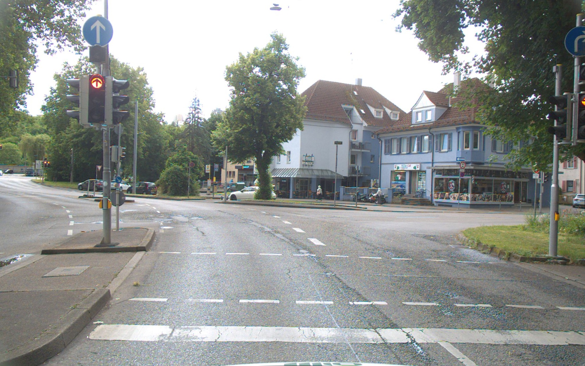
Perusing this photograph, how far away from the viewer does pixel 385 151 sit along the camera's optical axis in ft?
178

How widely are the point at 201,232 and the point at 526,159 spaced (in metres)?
10.2

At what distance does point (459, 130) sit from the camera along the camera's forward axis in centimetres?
4476

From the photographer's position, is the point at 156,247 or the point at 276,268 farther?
the point at 156,247

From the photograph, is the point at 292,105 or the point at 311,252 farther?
the point at 292,105

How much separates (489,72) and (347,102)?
149 feet

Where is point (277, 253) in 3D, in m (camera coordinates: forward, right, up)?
(10.46, -0.41, -1.49)

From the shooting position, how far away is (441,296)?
6.92m

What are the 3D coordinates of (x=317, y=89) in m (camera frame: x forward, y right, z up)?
(62.19, 2.49, 10.91)

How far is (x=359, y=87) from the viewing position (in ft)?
218

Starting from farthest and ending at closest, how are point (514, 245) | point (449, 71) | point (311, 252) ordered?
1. point (449, 71)
2. point (514, 245)
3. point (311, 252)

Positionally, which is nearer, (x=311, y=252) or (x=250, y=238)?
(x=311, y=252)

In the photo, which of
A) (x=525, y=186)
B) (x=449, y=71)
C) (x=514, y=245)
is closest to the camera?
(x=514, y=245)

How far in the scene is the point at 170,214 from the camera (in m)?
21.6

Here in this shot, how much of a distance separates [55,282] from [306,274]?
378 centimetres

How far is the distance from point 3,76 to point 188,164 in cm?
1616

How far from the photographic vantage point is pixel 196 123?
79932mm

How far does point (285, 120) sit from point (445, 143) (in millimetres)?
17040

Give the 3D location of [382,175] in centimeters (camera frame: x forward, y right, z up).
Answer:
(5480, 946, 45)

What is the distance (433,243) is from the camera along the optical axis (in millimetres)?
13674

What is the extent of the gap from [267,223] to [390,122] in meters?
47.2

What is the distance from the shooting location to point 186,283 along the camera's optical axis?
7.16m

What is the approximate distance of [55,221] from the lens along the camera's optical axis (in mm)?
17701
